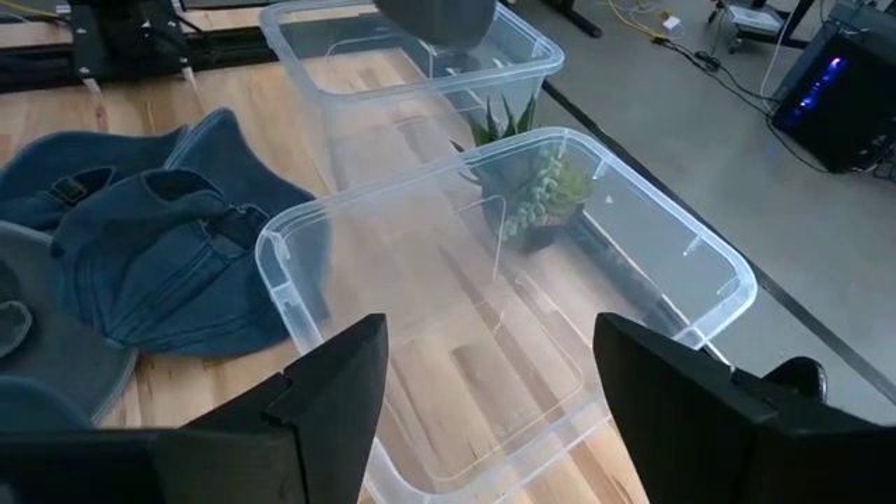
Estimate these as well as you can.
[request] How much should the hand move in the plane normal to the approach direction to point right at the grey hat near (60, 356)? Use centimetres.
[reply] 29.5cm to the left and 12.7cm down
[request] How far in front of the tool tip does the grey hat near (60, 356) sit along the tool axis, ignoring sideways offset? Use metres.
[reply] 0.178m
